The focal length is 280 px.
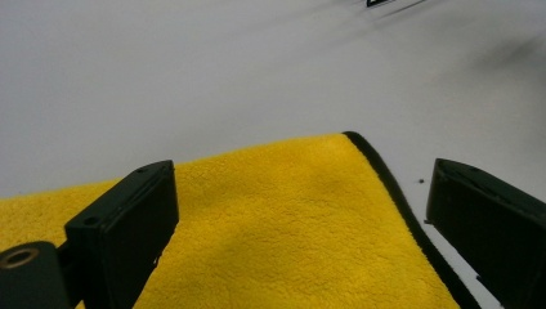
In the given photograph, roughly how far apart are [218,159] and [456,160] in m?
0.167

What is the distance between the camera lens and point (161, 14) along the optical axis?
0.276m

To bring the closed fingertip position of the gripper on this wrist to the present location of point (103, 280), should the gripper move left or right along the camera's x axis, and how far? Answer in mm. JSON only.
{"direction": "left", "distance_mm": 45}

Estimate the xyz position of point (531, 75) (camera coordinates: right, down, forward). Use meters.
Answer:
(0.253, -0.078, 0.272)

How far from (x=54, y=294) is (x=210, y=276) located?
95mm

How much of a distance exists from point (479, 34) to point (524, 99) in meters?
0.110

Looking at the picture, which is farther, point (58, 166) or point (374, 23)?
point (374, 23)

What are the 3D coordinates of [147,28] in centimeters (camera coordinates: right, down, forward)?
(-11.8, -11.8, 26.0)

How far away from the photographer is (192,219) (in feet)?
0.491

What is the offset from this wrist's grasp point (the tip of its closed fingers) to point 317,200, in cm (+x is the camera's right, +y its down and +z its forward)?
(1.5, 1.8, 4.3)

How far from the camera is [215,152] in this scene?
0.183 m

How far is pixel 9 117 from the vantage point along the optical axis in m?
0.185

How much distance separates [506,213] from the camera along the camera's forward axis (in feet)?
0.209

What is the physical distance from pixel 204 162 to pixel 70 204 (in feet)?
0.245

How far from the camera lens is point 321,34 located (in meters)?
0.282

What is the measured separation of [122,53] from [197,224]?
174 mm

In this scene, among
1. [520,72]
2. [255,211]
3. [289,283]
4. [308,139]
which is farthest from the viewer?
[520,72]

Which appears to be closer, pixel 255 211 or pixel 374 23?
pixel 255 211

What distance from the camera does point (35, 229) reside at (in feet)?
0.464

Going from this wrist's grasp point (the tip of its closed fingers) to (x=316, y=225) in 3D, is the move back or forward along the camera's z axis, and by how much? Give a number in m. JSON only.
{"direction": "forward", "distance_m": 0.034}

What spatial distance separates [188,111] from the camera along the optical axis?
203 millimetres

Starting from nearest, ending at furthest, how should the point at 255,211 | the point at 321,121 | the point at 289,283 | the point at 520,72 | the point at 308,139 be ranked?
the point at 289,283
the point at 255,211
the point at 308,139
the point at 321,121
the point at 520,72

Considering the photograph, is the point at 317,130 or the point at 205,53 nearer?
the point at 317,130

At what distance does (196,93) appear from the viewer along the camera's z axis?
0.215 m

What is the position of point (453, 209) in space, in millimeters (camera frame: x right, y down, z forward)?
(52, 16, 80)

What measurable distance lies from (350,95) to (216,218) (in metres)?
0.148

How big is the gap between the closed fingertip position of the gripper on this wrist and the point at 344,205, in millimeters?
55
